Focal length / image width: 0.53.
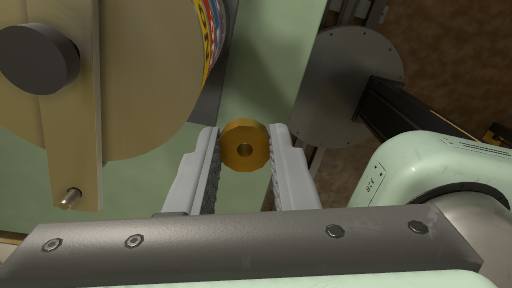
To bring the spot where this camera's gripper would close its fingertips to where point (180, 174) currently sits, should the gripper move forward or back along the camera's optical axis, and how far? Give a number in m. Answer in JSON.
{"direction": "back", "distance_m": 0.046}

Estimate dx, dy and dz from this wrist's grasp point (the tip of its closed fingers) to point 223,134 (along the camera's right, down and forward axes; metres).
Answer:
(-0.011, -0.003, -0.015)

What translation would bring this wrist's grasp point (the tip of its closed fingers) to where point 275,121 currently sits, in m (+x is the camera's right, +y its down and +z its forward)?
(0.035, -0.031, 0.250)

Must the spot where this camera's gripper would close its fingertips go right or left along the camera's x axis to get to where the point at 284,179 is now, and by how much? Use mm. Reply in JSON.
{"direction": "right", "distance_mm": 18}

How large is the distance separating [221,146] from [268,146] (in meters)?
0.026

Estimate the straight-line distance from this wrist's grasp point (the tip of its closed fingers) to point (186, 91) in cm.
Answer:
4.9

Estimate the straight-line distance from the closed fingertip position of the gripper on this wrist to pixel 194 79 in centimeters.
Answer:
4.9

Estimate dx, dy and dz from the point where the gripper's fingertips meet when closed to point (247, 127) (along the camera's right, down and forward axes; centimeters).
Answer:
(0.2, -0.6, -1.8)

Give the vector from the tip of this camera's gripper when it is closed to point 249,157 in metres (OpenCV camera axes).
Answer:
(0.003, 0.010, -0.009)

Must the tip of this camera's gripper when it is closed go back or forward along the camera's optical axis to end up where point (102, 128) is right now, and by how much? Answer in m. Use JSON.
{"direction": "forward", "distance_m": 0.021}

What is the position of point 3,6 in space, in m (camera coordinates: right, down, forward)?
(-0.135, -0.074, 0.149)

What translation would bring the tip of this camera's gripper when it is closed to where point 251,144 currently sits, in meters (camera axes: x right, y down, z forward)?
(0.004, 0.003, -0.013)

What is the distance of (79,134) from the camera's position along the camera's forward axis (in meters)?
0.177

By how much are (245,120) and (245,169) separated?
2.8cm

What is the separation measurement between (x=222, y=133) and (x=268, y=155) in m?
0.028

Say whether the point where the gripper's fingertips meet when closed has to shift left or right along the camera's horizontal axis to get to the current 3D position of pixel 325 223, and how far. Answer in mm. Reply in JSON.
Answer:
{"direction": "right", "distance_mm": 24}

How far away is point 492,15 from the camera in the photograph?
3.408 feet

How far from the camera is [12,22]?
0.153 m

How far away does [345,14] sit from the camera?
99.8 centimetres

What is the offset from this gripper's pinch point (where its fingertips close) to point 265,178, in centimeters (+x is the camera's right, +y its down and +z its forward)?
(2.2, 6.0, 29.9)
